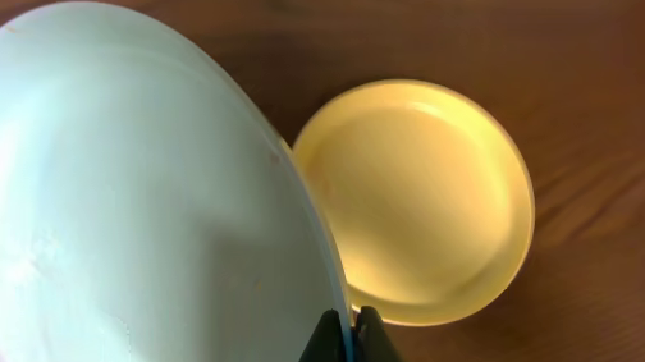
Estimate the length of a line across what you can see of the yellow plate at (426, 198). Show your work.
Physical size ~ 18.6 cm
Opposite edges: (377, 81), (470, 314)
Apparent size = sqrt((470 - 377)**2 + (314 - 81)**2) = 251 px
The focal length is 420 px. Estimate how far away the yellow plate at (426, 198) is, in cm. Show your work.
Distance from the camera = focal length * physical size / apparent size = 420 * 18.6 / 251 = 31.1 cm
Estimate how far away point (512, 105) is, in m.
0.372
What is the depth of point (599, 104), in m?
0.386
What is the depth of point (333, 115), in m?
0.318
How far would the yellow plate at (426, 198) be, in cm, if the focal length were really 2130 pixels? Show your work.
Distance from the camera = focal length * physical size / apparent size = 2130 * 18.6 / 251 = 157.8 cm
